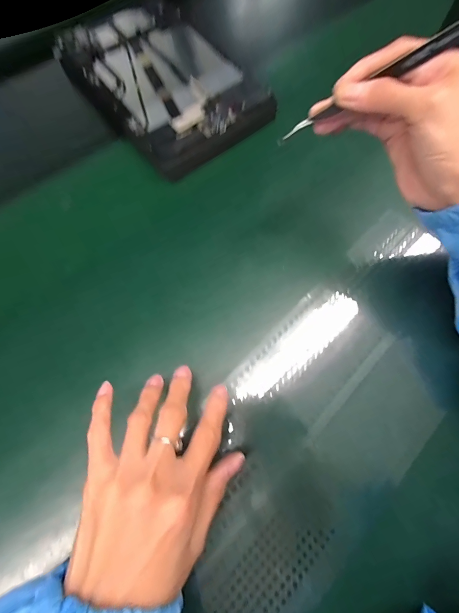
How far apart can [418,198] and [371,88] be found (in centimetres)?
7.7

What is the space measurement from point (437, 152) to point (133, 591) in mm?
282

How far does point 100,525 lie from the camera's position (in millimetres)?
157

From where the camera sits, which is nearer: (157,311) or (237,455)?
(237,455)

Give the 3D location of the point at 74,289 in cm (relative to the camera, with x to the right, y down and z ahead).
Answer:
(-23.4, -2.6, 47.2)

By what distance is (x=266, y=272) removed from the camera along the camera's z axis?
21.56 inches

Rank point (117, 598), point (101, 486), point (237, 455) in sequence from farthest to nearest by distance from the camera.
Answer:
point (237, 455), point (101, 486), point (117, 598)

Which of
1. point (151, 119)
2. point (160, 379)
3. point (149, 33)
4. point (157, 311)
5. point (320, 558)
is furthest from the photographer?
point (157, 311)

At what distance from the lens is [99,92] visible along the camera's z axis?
354 mm

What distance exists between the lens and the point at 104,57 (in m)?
0.367

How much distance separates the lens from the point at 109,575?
0.146 meters

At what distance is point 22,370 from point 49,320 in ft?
0.246

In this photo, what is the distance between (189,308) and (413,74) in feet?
1.463

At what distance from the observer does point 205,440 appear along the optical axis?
183 mm

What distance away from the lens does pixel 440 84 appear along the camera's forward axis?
17.6cm

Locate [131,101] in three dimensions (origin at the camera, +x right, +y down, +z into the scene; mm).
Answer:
(-107, -223, 340)

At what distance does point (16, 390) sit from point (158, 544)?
1.235 ft

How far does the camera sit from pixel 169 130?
0.325 meters

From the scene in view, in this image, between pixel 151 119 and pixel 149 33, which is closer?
pixel 151 119

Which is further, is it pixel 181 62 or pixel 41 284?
pixel 41 284

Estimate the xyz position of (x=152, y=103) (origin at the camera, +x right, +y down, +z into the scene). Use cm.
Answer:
(-8.4, -22.0, 33.9)

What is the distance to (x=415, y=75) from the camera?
18.6 cm

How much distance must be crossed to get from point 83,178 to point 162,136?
0.202 metres
